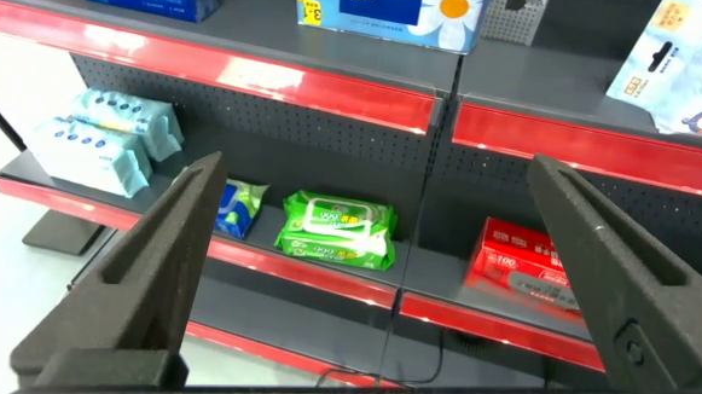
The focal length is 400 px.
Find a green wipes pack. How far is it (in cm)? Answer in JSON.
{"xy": [335, 227], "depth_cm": 65.4}
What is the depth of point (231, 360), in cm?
102.7
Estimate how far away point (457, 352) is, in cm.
90.6
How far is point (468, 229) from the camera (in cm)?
69.9
